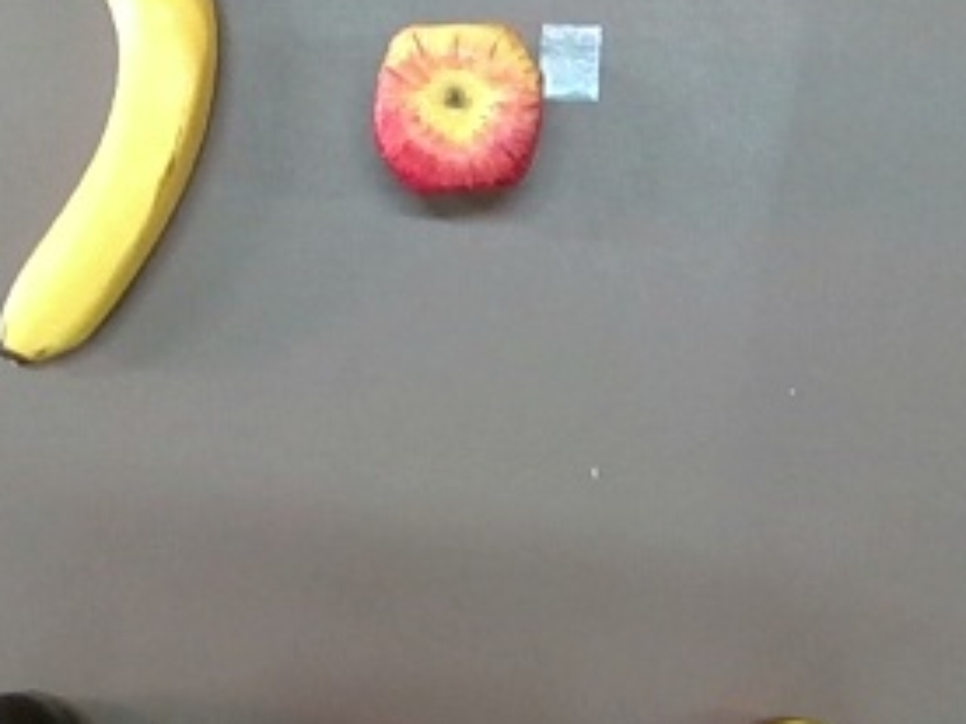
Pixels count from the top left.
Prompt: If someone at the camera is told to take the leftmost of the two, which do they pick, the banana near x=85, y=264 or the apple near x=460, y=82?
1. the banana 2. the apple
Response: 1

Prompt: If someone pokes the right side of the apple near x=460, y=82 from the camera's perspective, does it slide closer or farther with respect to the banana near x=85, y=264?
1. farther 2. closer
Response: 2

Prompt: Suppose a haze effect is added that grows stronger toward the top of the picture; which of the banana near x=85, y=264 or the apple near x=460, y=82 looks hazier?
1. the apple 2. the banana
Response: 1

